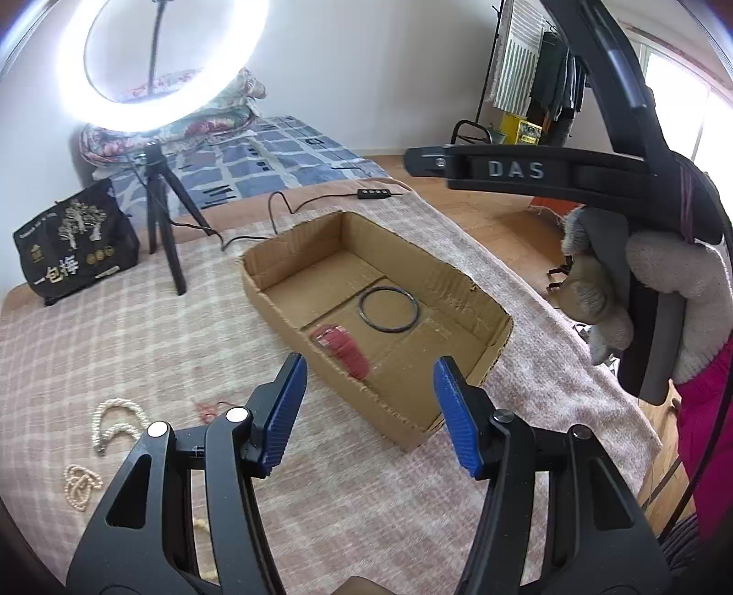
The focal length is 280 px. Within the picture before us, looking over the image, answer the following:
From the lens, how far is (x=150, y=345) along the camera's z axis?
0.244 m

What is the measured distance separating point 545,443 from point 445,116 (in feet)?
7.311

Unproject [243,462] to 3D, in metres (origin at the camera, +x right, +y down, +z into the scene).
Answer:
(-0.034, 0.048, 0.061)

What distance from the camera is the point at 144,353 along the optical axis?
235 mm

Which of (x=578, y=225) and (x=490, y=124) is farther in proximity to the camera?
(x=490, y=124)

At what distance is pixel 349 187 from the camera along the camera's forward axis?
0.564m

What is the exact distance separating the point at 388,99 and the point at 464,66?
0.712 metres

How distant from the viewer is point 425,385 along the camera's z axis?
25.3 cm

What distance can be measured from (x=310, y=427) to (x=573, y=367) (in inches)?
12.95

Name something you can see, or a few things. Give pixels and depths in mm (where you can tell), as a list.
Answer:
- thin black ring bangle (388, 309)
- plain brown cardboard box (463, 300): 306 mm
- beige-and-white checked blanket (115, 330)
- red woven watch strap (341, 349): 216 mm

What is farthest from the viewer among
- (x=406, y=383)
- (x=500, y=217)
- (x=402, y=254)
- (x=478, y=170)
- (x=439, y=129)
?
(x=439, y=129)

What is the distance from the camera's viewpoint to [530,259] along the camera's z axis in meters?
1.076

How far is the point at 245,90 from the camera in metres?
0.737

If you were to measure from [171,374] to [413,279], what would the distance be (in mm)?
296

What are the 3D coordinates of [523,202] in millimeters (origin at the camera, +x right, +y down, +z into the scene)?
(1009, -567, 1578)

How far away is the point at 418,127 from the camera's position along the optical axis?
1.740 meters

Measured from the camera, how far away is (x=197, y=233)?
1.310 feet

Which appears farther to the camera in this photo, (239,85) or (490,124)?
(490,124)
